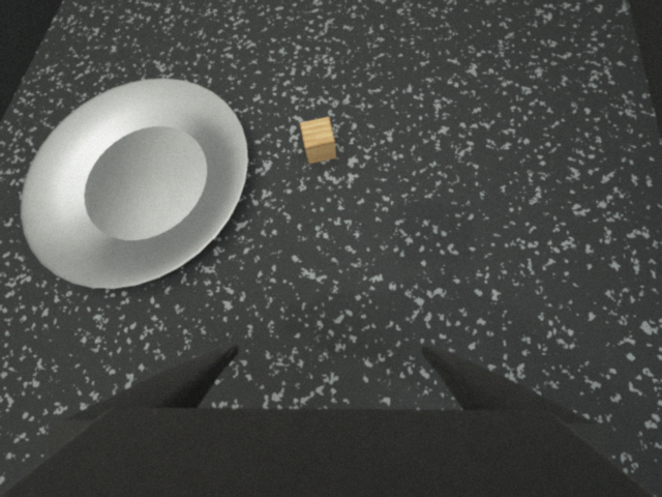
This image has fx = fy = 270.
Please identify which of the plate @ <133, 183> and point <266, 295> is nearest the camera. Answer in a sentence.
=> Between point <266, 295> and the plate @ <133, 183>, the nearer to the camera turns out to be point <266, 295>.
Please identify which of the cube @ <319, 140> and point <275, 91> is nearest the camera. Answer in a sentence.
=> Between point <275, 91> and the cube @ <319, 140>, the nearer to the camera turns out to be the cube @ <319, 140>.
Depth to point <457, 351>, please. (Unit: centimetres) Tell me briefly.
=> Point <457, 351> appears at a camera distance of 23.3 cm.
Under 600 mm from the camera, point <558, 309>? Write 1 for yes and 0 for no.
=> 1
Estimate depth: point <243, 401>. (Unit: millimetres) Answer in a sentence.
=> In this image, the depth of point <243, 401> is roughly 234 mm.
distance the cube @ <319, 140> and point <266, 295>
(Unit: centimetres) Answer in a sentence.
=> The cube @ <319, 140> and point <266, 295> sit about 15.9 cm from each other.
